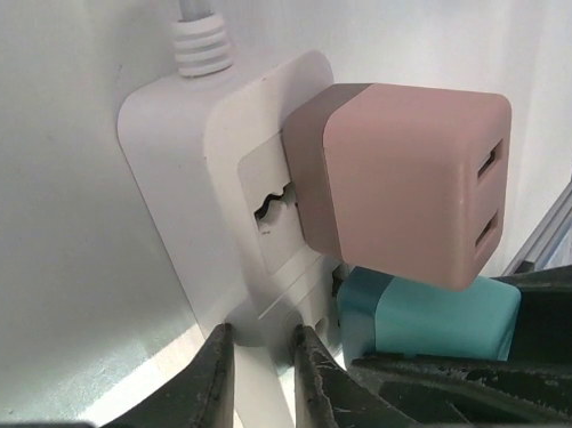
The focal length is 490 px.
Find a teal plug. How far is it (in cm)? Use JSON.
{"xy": [408, 319], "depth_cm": 13.1}
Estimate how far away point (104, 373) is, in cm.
13.5
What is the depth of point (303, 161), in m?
0.117
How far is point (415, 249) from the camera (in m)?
0.112
